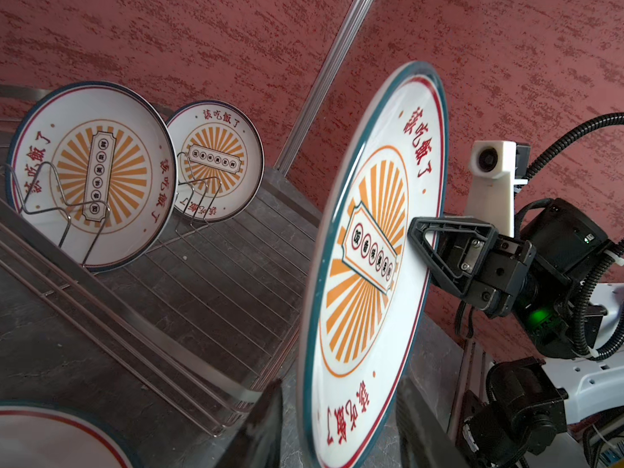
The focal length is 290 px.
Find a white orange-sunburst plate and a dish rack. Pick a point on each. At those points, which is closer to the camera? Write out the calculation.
White orange-sunburst plate: pixel (93, 128), depth ≈ 30.0 cm
Dish rack: pixel (217, 292), depth ≈ 39.5 cm
Compare the depths: 30.0 < 39.5
Answer: white orange-sunburst plate
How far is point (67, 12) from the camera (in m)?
0.394
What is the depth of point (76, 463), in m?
0.187
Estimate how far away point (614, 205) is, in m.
0.577
